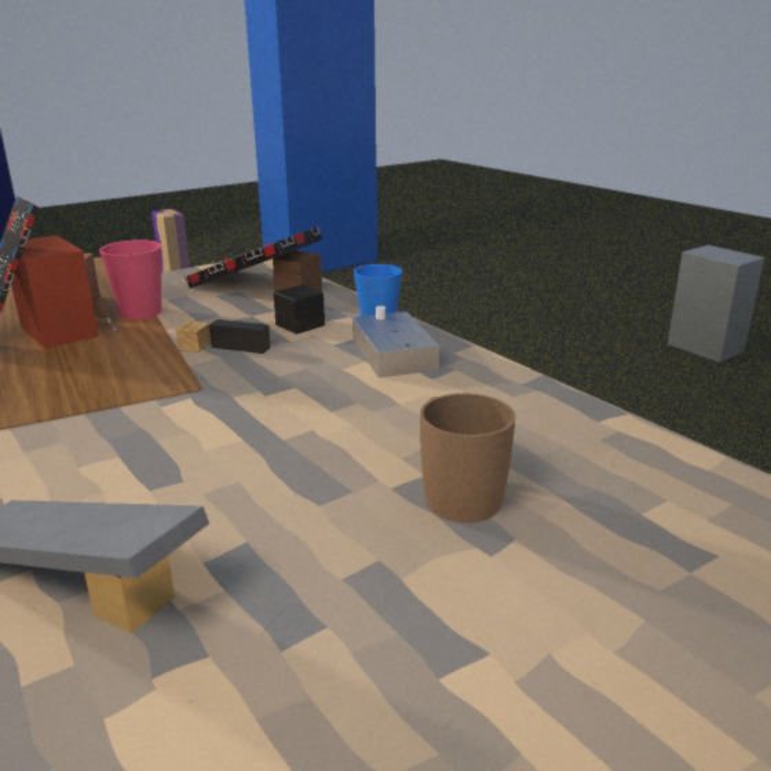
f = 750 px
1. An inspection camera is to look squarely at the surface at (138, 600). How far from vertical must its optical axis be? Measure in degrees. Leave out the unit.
90
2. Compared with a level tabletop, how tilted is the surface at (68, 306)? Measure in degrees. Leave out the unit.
90
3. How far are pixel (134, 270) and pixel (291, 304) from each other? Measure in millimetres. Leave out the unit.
230
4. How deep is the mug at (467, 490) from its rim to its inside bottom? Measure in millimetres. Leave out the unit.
83
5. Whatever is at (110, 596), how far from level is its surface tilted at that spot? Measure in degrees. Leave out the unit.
90
